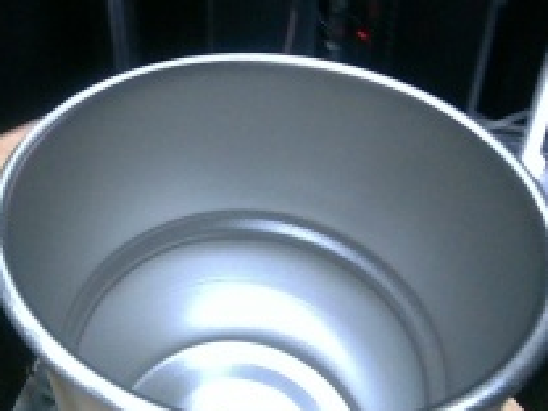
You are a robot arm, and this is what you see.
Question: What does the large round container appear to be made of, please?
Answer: It appears to be made of shiny metal, possibly stainless steel.

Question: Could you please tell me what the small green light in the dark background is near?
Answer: The small light is red, not green.

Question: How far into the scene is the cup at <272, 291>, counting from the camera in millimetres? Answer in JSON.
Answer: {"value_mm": 129}

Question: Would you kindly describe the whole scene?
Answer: A large, round, open container fills most of the view, seen from above at an angle so that its smooth interior and rim are visible. Bright reflections shine near its base. The background is mostly dark, with some pale cables or similar thin items at the right.

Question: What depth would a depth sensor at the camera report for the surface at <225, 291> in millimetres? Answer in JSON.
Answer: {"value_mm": 129}

